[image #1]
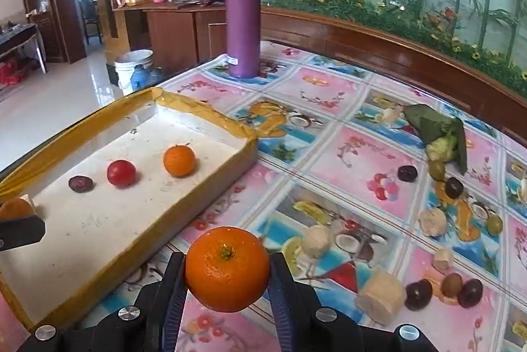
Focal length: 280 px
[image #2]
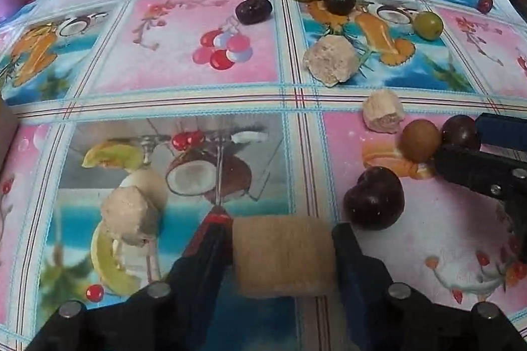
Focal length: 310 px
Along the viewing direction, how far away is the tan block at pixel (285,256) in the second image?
Approximately 10 centimeters.
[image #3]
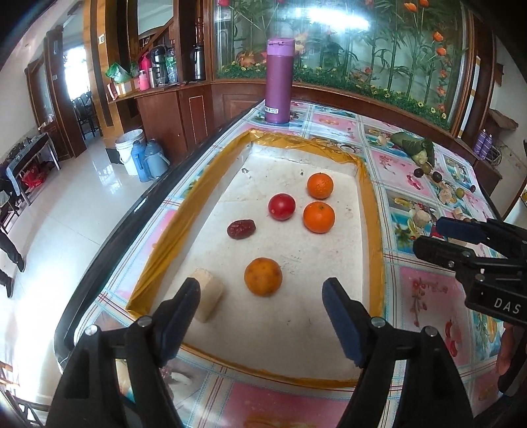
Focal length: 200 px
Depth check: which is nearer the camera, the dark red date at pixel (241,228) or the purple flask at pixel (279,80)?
The dark red date is the nearer one.
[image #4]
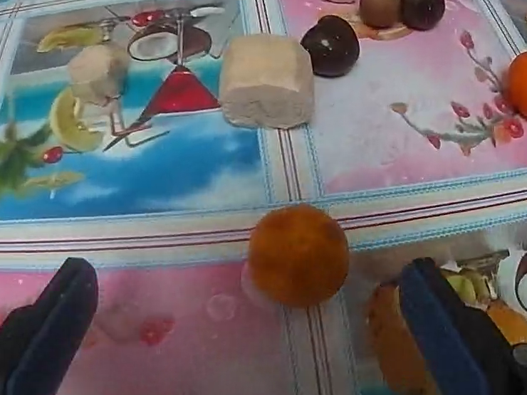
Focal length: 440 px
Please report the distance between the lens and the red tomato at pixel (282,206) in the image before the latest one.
22 centimeters, roughly.
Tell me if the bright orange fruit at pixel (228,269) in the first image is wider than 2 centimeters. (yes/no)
Yes
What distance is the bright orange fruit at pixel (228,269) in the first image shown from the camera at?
About 10 centimeters.
